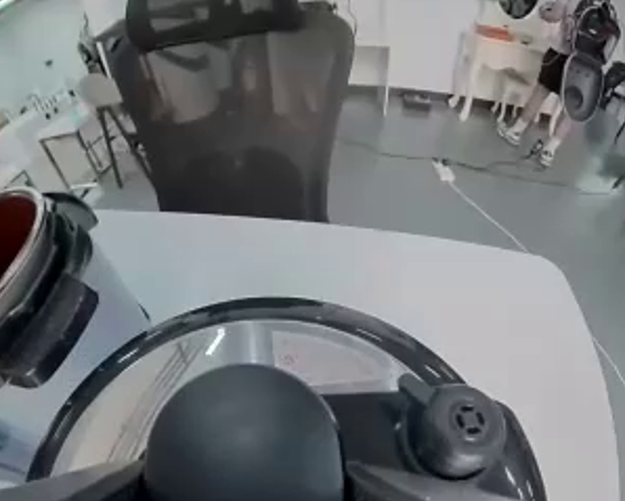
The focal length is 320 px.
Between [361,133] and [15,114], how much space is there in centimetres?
753.2

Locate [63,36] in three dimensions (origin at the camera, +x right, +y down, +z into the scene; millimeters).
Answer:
(-4593, -4557, 4707)

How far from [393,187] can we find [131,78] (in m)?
1.698

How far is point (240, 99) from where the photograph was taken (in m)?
0.663

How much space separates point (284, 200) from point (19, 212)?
58.8 cm

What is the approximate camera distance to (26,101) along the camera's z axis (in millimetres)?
5232

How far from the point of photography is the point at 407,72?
9.988ft

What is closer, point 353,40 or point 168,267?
point 168,267

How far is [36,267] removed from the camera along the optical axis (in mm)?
162

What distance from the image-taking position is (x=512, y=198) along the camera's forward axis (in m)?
2.046

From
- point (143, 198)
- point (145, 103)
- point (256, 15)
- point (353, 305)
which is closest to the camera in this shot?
point (353, 305)

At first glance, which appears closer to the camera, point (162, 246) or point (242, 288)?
point (242, 288)

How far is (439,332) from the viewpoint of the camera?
36.8cm

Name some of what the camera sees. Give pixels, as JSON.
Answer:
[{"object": "valve", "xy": [454, 430]}]

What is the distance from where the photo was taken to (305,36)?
1.946 ft

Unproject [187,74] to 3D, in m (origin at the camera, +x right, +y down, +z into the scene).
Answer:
(-0.254, -0.396, 0.635)

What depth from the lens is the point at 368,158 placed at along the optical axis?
7.644 ft

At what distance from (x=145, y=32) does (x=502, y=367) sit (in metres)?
0.841
